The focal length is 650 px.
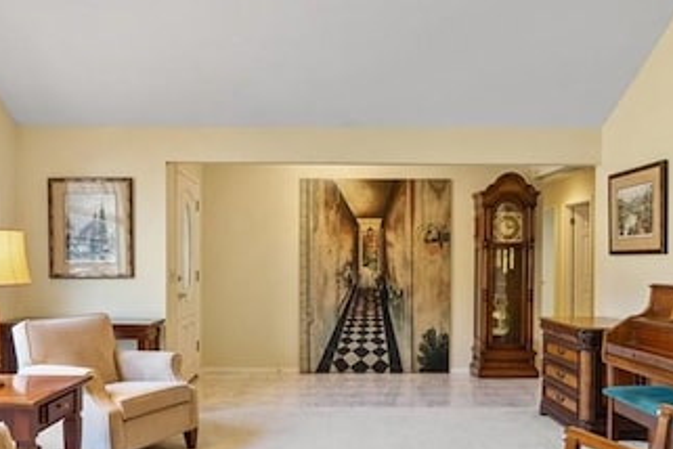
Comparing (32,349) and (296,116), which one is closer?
(32,349)

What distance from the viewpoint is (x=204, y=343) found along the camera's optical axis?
6.90 m

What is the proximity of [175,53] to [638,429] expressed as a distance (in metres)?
3.99

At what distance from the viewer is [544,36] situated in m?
4.49

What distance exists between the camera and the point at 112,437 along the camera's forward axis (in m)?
3.26

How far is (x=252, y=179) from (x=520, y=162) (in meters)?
2.90

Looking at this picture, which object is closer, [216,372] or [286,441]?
[286,441]

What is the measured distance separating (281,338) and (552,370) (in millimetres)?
3119

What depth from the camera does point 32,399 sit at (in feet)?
8.65

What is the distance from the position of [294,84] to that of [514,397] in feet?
10.6

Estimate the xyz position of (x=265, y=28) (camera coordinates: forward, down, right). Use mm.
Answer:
(4366, -1277, -476)

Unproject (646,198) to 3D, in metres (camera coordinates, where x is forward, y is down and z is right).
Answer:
(4.63, -0.17, 2.17)

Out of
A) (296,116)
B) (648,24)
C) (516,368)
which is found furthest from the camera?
(516,368)

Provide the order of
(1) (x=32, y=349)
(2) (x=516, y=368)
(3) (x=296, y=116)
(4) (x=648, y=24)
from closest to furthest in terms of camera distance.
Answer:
1. (1) (x=32, y=349)
2. (4) (x=648, y=24)
3. (3) (x=296, y=116)
4. (2) (x=516, y=368)

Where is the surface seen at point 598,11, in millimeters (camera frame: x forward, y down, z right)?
(4287, -1334, 1657)

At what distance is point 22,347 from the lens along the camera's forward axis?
142 inches

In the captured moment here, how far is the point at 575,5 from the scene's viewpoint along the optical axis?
4245 millimetres

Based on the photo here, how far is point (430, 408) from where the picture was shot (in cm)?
510

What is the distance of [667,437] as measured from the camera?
234 centimetres

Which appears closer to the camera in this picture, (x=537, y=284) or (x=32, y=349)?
(x=32, y=349)

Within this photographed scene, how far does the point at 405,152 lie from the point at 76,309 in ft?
9.71

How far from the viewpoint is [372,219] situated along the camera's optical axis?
23.1ft

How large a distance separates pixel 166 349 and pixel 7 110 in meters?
2.25
